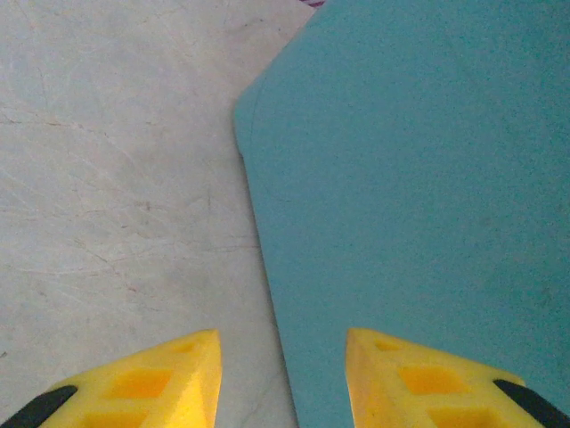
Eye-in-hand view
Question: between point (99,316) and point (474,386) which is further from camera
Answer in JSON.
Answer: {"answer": "point (99,316)"}

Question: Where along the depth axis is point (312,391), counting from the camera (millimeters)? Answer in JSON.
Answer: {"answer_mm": 180}

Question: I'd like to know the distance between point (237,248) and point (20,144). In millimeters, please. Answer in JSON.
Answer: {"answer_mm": 113}

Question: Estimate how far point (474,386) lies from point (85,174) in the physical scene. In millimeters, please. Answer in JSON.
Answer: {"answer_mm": 166}

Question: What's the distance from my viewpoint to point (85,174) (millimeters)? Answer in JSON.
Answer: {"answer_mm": 160}

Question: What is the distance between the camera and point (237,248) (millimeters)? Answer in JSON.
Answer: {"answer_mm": 201}

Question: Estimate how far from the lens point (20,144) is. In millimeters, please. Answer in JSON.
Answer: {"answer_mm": 147}

